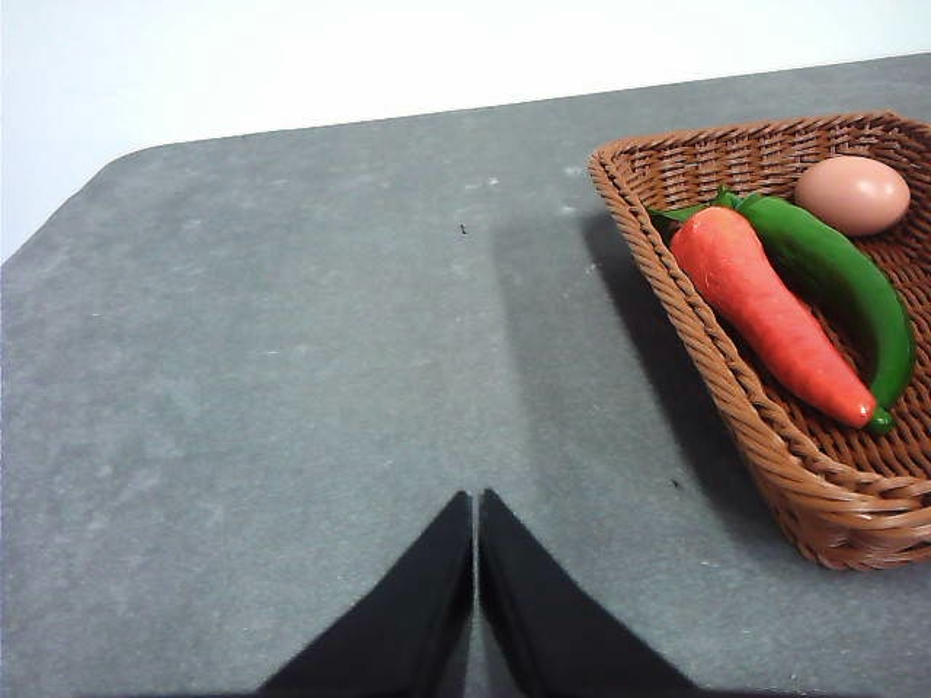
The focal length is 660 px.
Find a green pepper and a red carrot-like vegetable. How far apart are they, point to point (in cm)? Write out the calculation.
Green pepper: at (825, 268), depth ≈ 31.9 cm
Red carrot-like vegetable: at (716, 247), depth ≈ 32.2 cm
Gap in the image plane ≈ 5.2 cm
Depth gap = 32.2 − 31.9 = 0.3 cm
Straight-line distance = √(gap in the image plane² + depth gap²) = √(5.2² + 0.3²) = 5.2 cm
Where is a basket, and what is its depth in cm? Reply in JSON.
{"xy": [845, 490], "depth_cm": 18.0}
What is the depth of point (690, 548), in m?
0.242
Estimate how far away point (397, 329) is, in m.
0.380
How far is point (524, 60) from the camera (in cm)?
68.3
